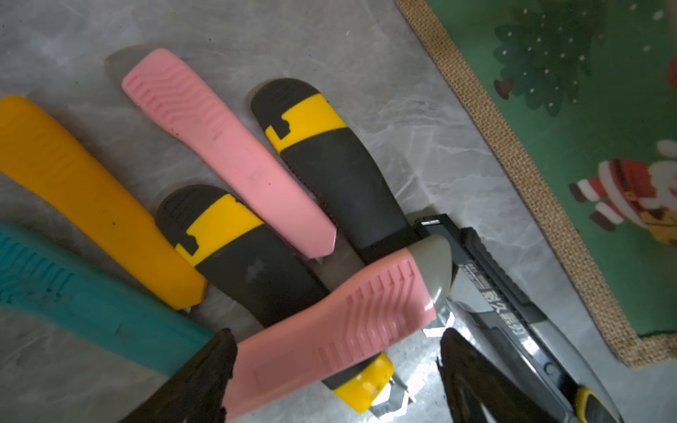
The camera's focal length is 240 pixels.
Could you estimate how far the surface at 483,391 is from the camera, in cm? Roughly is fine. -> 7
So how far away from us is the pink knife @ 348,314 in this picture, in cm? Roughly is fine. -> 11
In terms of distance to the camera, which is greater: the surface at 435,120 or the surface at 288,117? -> surface at 435,120
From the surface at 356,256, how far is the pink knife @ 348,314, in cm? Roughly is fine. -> 4
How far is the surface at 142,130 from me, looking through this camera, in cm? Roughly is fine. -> 14
